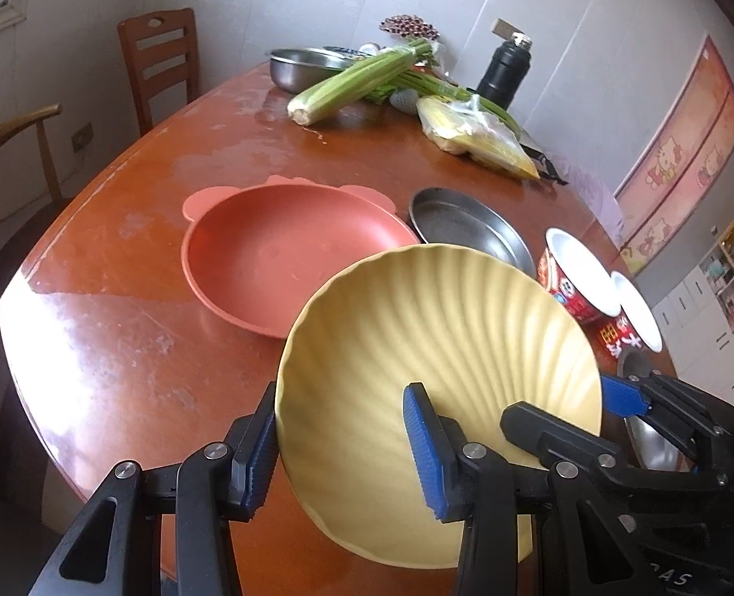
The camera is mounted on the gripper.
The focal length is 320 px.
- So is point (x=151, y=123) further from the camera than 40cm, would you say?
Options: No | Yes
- Yes
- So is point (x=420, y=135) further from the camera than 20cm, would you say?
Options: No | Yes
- Yes
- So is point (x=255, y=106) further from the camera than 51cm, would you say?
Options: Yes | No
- No
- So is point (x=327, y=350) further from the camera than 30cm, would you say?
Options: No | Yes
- No
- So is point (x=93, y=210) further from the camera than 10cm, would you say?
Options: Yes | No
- Yes
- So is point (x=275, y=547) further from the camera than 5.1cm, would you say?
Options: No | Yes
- Yes
